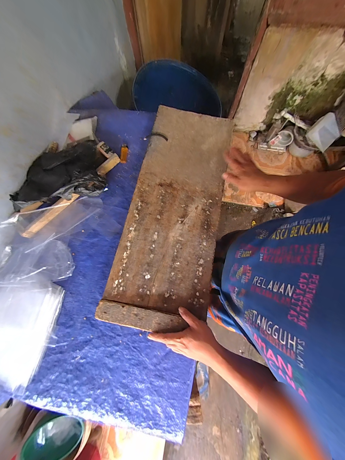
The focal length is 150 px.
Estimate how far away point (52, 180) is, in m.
0.520
